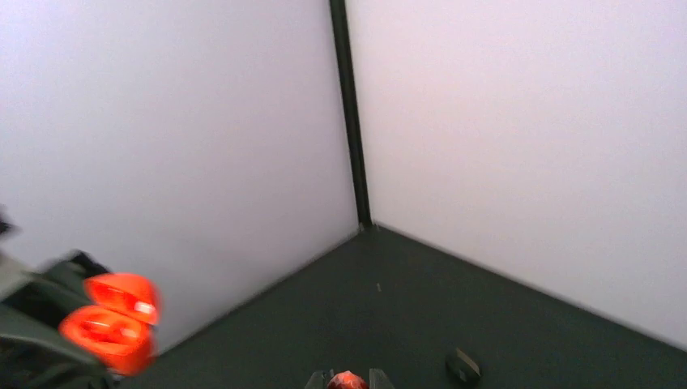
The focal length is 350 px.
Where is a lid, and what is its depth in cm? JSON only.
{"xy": [122, 291], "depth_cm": 18.5}
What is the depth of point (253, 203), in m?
0.804
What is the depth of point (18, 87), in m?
0.500
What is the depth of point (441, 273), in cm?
78.1
